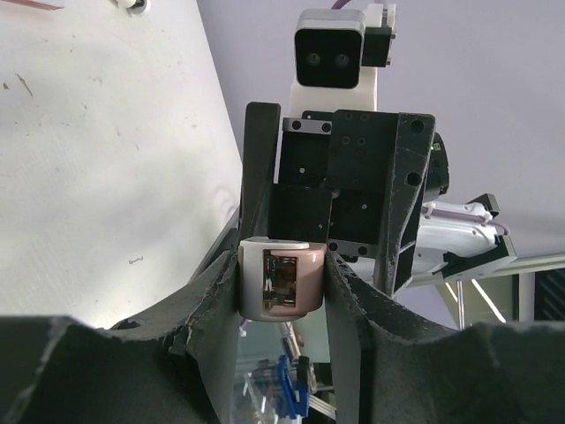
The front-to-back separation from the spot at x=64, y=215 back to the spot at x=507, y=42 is 36 cm.
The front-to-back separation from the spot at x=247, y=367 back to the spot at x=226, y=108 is 14 cm.
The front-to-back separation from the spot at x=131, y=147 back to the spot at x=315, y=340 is 64 cm.
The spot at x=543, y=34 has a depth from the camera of 60 cm.
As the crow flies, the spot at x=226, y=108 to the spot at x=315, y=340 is 68 cm.
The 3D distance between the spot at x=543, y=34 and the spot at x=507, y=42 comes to 6 cm.
